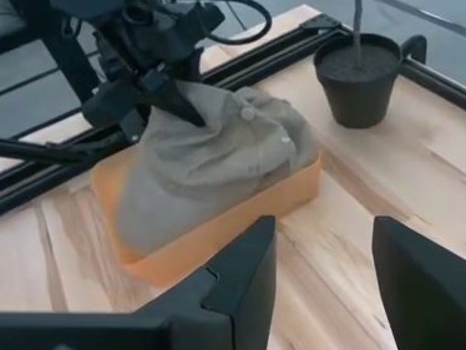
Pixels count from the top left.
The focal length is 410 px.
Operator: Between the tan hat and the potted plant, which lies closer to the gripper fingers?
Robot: The nearer one: the tan hat.
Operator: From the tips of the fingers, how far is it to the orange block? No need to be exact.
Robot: 14 inches away.
